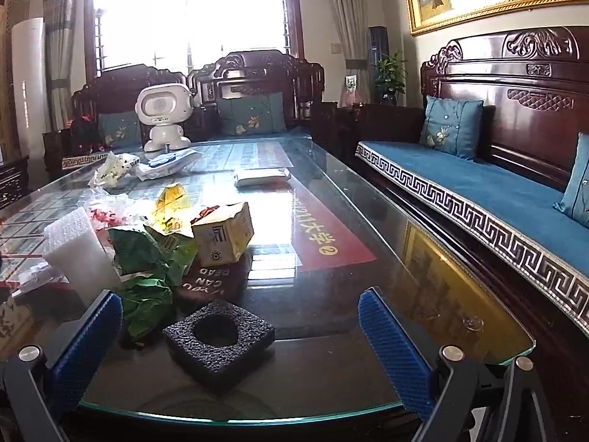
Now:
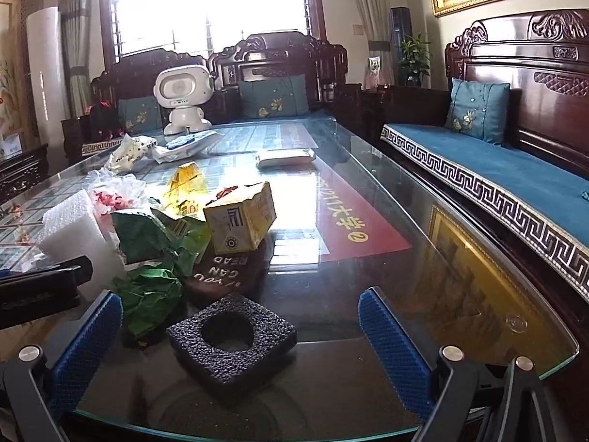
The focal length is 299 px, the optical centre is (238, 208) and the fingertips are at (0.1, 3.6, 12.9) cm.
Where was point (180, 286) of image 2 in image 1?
[171, 294]
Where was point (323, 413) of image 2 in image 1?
[301, 397]
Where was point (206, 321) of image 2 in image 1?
[196, 323]
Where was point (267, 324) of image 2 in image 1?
[249, 324]
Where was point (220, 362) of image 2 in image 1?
[211, 355]
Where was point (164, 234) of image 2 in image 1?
[156, 248]
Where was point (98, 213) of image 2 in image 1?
[94, 228]
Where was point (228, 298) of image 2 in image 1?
[215, 303]
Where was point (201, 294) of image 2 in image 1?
[190, 301]
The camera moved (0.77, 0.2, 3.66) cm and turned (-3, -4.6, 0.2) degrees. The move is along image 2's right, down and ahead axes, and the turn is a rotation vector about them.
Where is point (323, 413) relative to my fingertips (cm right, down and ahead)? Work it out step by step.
Same point in image 1: (301, 397)
Lens distortion: too large to triangulate
Depth by eye ≈ 13.9 cm
Right of the camera ≈ 5.0 cm
Down from the camera ≈ 12.0 cm
From the fingertips = (right, down, depth) - fingertips = (5.0, 12.0, 13.9) - (0.1, 3.6, 12.9) = (4.9, 8.4, 1.0) cm
Between the fingers? no
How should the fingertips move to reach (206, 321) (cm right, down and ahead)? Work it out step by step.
Same point in image 1: (196, 323)
Lens distortion: too large to triangulate
Depth by eye ≈ 20.0 cm
Right of the camera ≈ -2.3 cm
Down from the camera ≈ 8.0 cm
From the fingertips = (right, down, depth) - fingertips = (-2.3, 8.0, 20.0) - (0.1, 3.6, 12.9) = (-2.4, 4.4, 7.1) cm
Between the fingers? no
